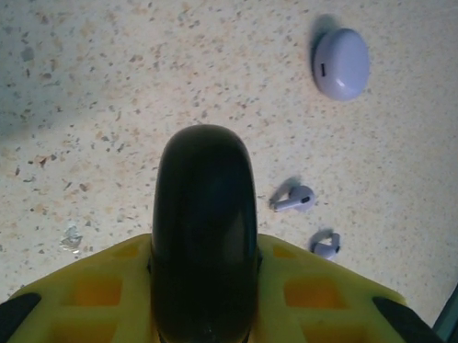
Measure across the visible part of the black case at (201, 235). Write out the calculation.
Real span ~ 1.9 cm
Edge pixels: (152, 235), (257, 235)
Apparent span = 257 - 152 = 105 px
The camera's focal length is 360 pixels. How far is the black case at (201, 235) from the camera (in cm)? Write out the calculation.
Distance from the camera = focal length * real span / apparent span = 360 * 1.9 / 105 = 6.5 cm
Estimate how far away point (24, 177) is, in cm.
12.8
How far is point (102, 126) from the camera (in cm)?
14.7
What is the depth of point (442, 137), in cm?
41.1
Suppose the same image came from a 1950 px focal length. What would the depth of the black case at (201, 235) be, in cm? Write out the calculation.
Distance from the camera = focal length * real span / apparent span = 1950 * 1.9 / 105 = 35.3 cm
